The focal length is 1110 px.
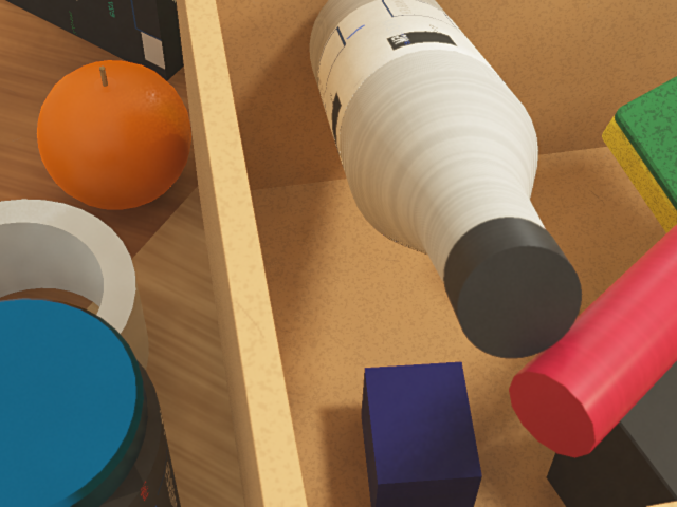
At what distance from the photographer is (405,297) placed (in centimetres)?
51.6

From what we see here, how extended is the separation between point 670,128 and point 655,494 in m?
0.13

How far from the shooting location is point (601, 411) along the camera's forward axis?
25.5 centimetres

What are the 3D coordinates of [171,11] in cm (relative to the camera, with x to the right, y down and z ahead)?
(-8.6, -12.5, 57.8)

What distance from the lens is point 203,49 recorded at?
0.30m

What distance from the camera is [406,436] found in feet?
1.41

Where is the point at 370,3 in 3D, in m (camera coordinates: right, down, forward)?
(0.012, -0.094, 0.417)

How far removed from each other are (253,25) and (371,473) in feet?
0.63

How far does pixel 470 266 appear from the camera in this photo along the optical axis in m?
0.26

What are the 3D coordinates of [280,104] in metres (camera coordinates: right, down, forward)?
(-0.026, -0.069, 0.511)

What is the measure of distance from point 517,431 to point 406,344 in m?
0.06

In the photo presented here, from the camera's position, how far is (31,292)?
0.52m

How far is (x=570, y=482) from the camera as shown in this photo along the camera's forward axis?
1.443 ft

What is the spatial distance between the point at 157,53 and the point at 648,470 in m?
0.34

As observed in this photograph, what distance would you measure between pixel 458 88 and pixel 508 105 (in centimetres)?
1.7

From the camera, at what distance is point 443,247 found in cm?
27.8

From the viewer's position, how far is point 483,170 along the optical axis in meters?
0.30
